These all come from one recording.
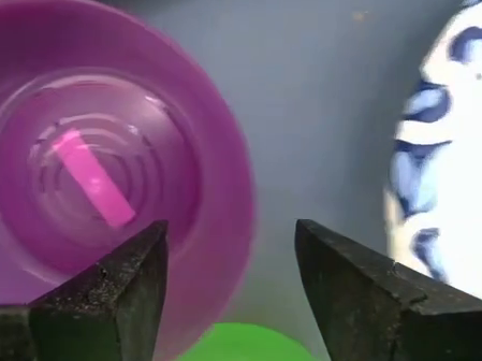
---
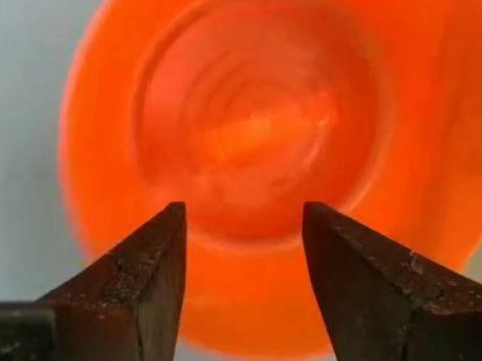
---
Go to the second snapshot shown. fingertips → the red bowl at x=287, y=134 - 1.7 inches
